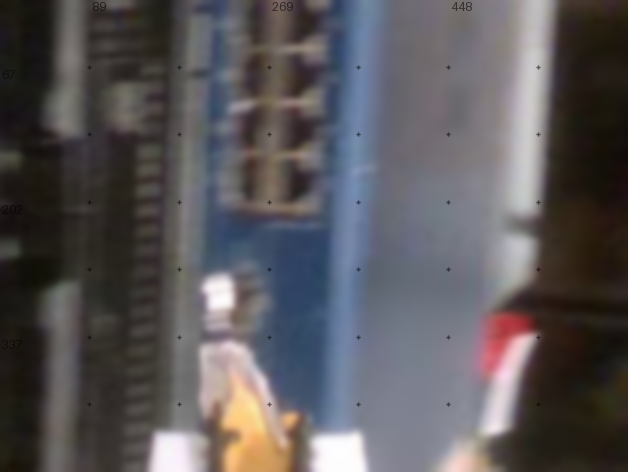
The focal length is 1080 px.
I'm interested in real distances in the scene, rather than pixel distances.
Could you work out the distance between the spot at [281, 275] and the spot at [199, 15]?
Roughly 7.5 cm.
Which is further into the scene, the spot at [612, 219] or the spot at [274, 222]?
The spot at [612, 219].
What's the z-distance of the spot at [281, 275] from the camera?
Roughly 29.5 cm.
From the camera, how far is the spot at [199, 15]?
Roughly 29.5 cm.
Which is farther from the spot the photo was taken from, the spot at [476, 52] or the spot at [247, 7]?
The spot at [476, 52].
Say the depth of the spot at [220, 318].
Roughly 30.2 cm.
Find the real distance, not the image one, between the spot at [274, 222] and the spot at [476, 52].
Roughly 15.9 cm.
